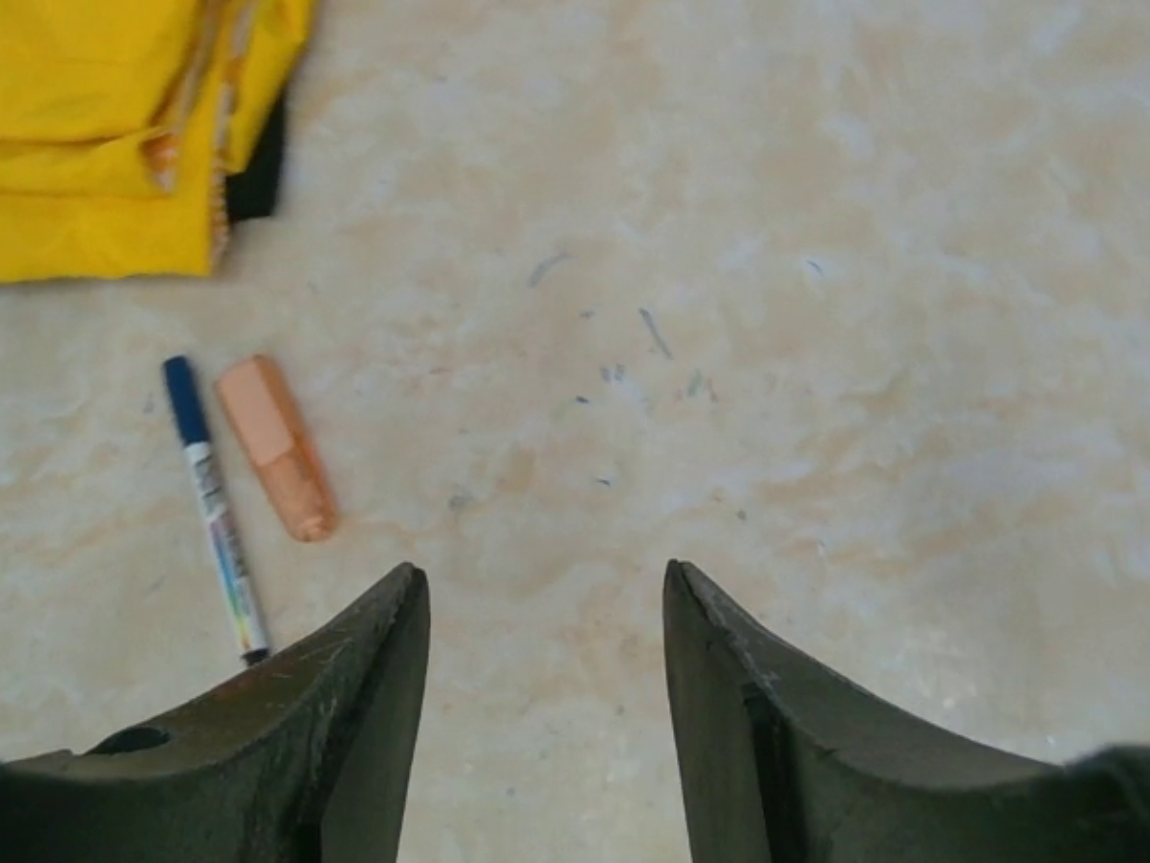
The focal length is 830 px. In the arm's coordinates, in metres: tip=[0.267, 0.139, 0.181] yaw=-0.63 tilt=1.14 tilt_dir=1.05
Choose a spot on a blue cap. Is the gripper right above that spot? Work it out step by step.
Blue cap: at (176, 368)
Spot straight below the gripper: (654, 635)
Gap right in the picture ≈ -0.203 m
Gap up in the picture ≈ 0.113 m
Picture right, in the arm's axes = (cos(yaw), sin(yaw)) = (cos(-0.63), sin(-0.63)) = (0.808, -0.589)
Picture up, in the arm's axes = (-sin(yaw), cos(yaw)) = (0.589, 0.808)
Move = gap right × picture right + gap up × picture up = -0.203 × (0.808, -0.589) + 0.113 × (0.589, 0.808) = (-0.097, 0.211) m
New position = tip + move = (0.267, 0.139) + (-0.097, 0.211) = (0.170, 0.350) m
Length of the move = √((-0.097)² + 0.211²) = 0.232 m
Lined up (within 0.02 m)? 0.232 ≥ 0.02, so no
